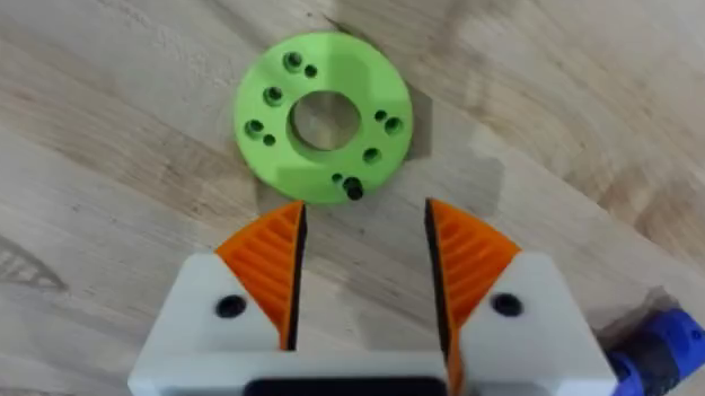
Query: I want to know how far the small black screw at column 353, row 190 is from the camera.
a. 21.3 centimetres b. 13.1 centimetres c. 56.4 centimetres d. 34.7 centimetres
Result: a
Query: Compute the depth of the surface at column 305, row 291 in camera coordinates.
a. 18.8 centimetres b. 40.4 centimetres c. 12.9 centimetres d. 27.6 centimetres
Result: d
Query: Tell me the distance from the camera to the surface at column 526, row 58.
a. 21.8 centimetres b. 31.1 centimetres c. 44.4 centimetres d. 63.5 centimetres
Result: a
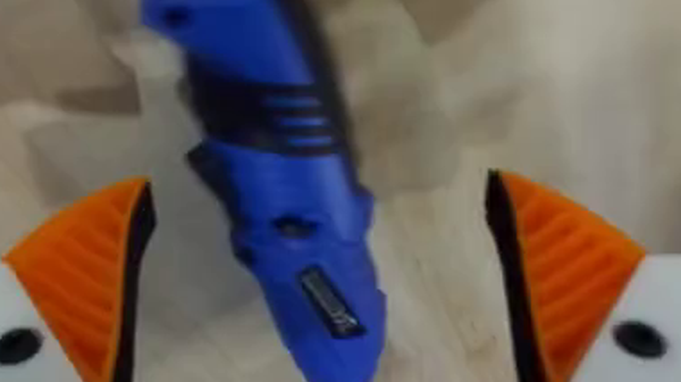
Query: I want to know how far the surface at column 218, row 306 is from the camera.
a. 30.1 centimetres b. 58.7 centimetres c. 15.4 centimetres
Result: a
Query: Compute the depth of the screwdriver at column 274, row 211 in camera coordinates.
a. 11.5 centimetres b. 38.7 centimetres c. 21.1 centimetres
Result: c
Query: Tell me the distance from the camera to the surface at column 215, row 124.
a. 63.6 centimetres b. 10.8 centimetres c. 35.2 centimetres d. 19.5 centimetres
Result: d
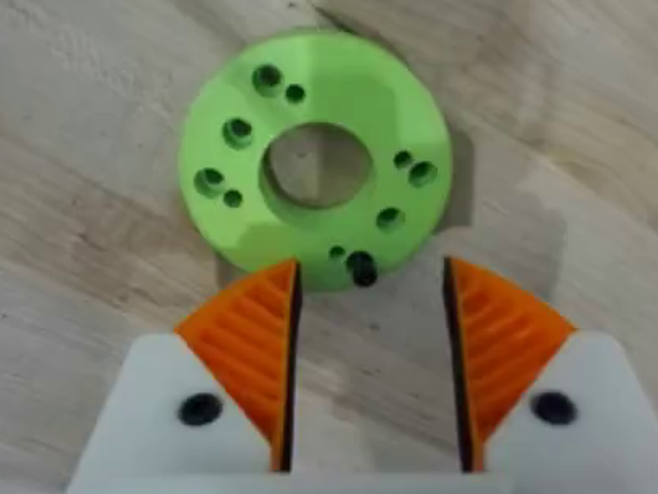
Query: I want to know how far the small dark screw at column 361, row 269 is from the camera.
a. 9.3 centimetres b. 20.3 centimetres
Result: b
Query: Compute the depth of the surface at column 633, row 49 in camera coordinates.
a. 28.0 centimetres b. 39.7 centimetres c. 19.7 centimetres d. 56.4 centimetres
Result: c
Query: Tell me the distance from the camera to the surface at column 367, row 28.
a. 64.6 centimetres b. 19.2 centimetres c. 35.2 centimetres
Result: b
